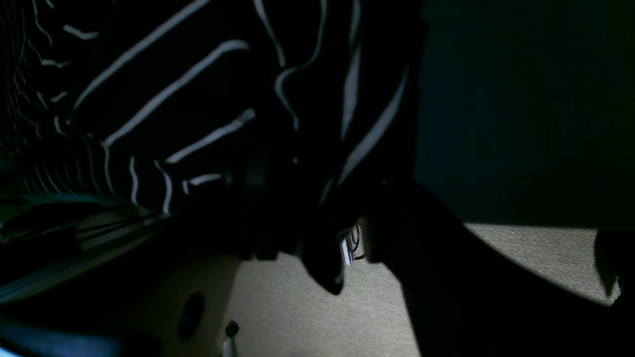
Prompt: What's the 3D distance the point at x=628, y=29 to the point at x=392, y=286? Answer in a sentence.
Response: The distance is about 103.0 cm.

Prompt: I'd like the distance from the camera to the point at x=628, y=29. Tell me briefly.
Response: Roughly 7.3 cm from the viewpoint.

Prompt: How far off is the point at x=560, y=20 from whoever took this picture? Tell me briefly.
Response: Looks like 8.1 cm.

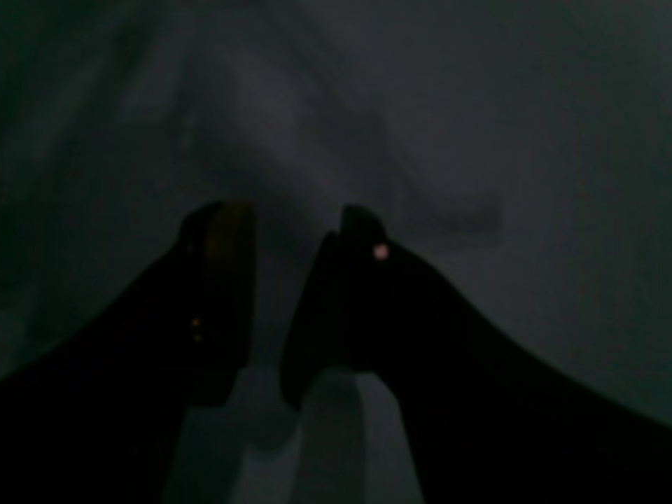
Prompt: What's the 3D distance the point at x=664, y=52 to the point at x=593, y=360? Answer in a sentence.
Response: The distance is about 12.4 cm.

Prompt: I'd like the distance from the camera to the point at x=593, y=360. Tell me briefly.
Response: Roughly 14.4 cm from the viewpoint.

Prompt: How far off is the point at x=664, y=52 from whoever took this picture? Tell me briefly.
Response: Looks like 16.2 cm.

